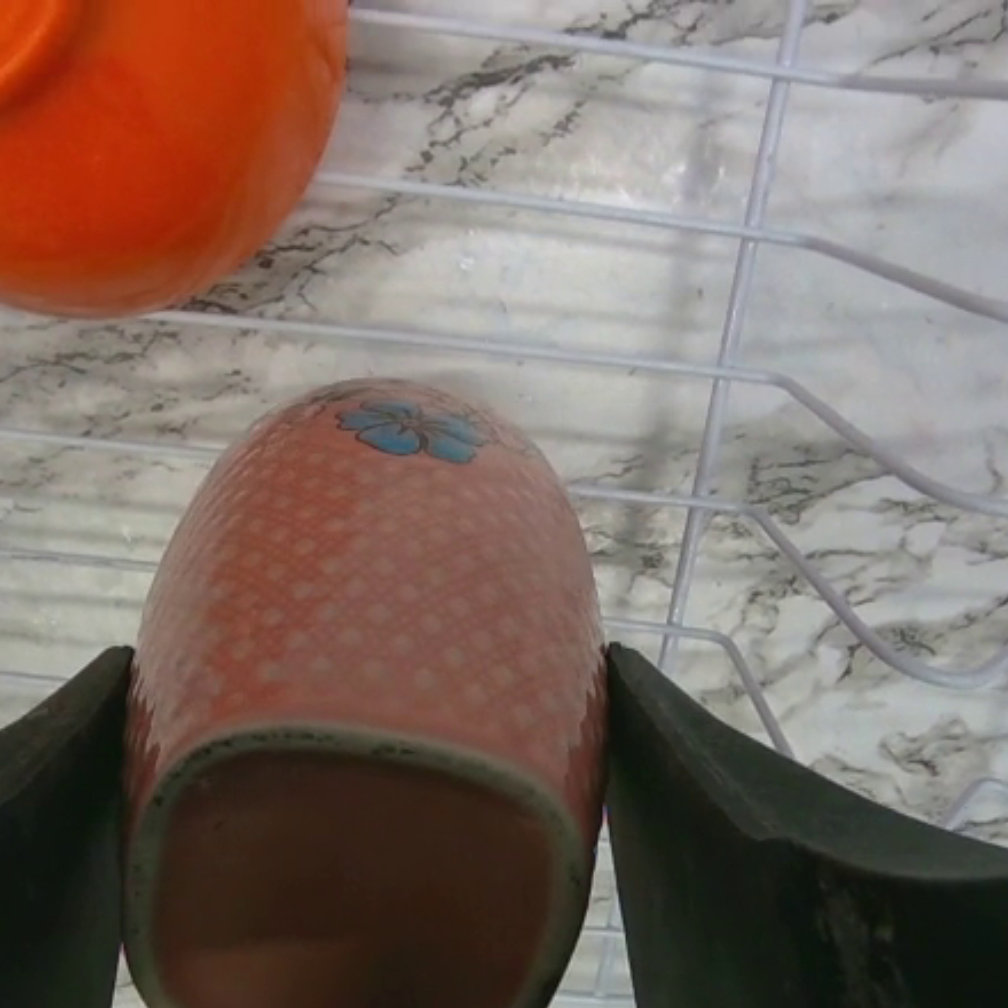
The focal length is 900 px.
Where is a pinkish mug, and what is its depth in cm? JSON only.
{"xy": [369, 667], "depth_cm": 9.9}
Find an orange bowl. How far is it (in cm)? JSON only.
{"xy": [49, 117], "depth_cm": 13.3}
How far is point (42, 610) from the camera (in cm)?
23.9
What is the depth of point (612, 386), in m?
0.223
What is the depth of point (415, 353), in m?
0.220
